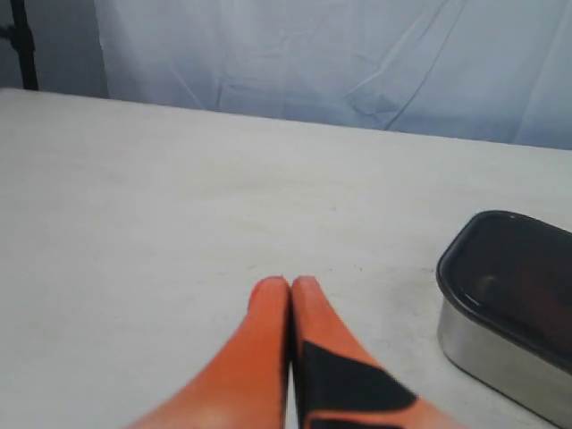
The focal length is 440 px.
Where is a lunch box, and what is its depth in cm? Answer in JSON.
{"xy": [487, 353], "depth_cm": 29.5}
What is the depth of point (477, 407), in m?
0.307
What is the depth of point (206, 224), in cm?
44.7
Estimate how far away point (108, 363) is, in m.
0.307
